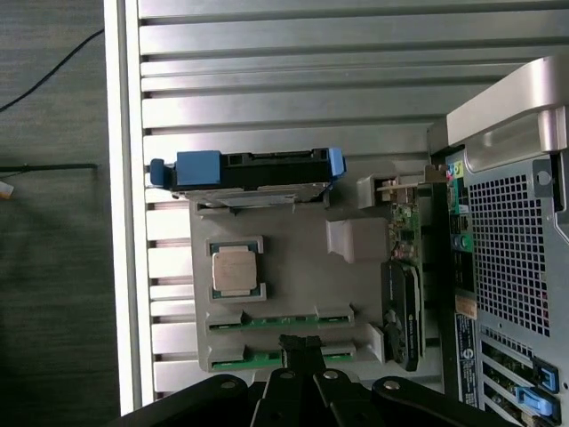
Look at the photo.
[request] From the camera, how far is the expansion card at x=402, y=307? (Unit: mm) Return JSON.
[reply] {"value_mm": 295}
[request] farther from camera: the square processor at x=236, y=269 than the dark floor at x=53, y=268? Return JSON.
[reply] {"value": false}
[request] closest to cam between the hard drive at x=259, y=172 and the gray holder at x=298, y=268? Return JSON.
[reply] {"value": "hard drive"}
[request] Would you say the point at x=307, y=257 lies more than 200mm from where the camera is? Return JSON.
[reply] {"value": true}
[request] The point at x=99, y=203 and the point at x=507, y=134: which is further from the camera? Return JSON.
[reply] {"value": "point at x=99, y=203"}
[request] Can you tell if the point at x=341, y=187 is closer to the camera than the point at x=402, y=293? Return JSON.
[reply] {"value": false}
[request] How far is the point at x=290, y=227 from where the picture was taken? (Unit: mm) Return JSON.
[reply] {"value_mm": 364}
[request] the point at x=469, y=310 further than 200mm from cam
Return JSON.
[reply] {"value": true}
